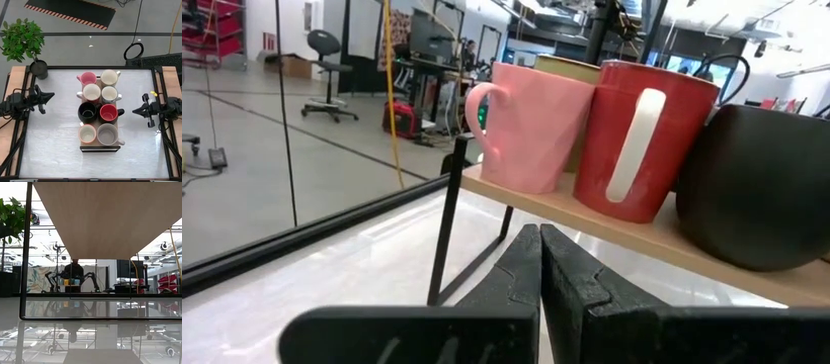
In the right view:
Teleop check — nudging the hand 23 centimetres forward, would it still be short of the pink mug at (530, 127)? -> nope
